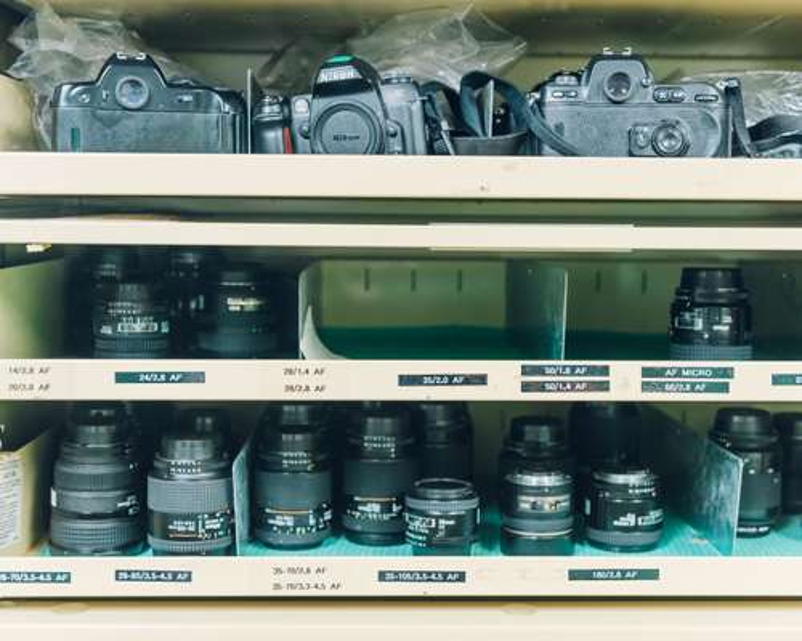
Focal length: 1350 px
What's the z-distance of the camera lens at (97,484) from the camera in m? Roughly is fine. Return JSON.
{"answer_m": 1.06}
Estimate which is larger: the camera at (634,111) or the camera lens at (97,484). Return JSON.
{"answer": "camera"}
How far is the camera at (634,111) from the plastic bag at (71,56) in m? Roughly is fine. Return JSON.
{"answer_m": 0.47}
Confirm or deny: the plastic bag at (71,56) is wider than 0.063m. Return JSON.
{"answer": true}
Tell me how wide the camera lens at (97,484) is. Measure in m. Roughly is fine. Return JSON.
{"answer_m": 0.07}
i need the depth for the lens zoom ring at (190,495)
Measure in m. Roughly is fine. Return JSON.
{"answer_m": 1.04}
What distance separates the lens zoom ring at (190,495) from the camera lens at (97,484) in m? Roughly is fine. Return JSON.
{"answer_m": 0.08}
